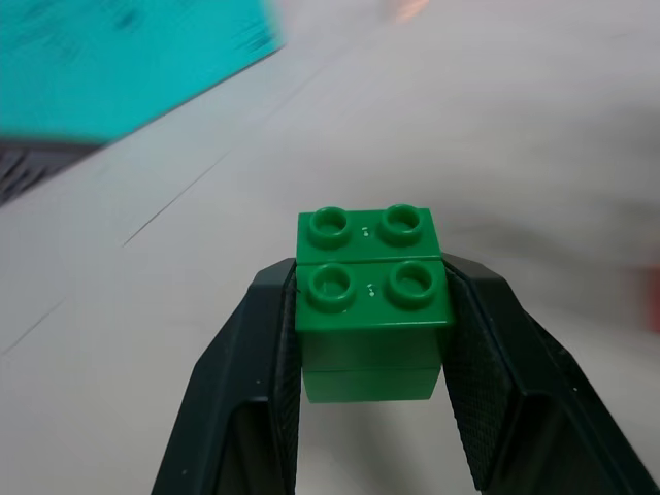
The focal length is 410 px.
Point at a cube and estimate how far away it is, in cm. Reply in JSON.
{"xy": [369, 303], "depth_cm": 7.8}
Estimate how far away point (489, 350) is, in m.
0.062
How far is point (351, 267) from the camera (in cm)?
8.4
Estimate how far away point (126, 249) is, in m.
0.250
